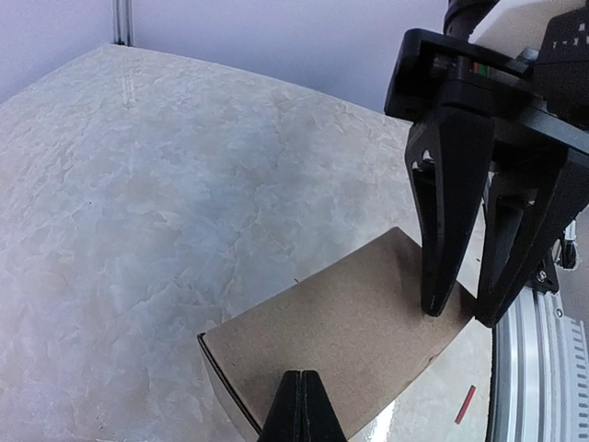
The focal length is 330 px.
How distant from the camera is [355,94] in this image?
0.52 metres

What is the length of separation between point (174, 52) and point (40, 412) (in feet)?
2.09

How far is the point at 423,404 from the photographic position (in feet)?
0.64

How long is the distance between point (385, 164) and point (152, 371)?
12.58 inches

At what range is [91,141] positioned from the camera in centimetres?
31.1

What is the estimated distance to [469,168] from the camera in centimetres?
9.5

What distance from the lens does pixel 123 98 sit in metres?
0.38

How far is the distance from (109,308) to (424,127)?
22.5cm

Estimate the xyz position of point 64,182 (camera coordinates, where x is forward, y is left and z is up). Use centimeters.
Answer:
(26.7, 23.0, 3.9)

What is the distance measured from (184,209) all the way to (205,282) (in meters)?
0.08

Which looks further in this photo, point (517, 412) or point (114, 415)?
point (517, 412)

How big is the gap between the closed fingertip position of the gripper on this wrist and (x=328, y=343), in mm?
20

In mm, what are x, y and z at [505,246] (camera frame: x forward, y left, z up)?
(127, -96, -11)

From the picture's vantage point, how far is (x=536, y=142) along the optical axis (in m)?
0.10

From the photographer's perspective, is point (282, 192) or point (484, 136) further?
point (282, 192)

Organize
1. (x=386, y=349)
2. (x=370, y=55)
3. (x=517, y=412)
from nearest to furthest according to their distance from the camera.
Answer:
1. (x=386, y=349)
2. (x=517, y=412)
3. (x=370, y=55)

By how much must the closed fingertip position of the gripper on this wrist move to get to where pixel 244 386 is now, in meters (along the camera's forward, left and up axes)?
(0.003, 0.018, -0.003)

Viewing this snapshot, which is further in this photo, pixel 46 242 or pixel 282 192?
pixel 282 192

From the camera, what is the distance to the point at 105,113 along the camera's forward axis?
34.9 centimetres

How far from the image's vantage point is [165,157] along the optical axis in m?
0.31

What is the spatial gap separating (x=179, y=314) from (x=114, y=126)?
0.25m

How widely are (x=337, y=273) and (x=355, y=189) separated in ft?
0.70

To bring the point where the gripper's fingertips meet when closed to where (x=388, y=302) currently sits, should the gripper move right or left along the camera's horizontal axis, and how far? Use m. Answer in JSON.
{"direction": "right", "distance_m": 0.036}

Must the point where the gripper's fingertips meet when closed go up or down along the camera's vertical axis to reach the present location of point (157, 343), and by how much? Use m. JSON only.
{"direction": "down", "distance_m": 0.031}

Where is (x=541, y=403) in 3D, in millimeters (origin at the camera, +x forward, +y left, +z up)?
(197, -218, -161)

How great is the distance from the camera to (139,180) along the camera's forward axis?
28.5 cm

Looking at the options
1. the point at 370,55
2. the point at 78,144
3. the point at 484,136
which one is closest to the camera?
the point at 484,136
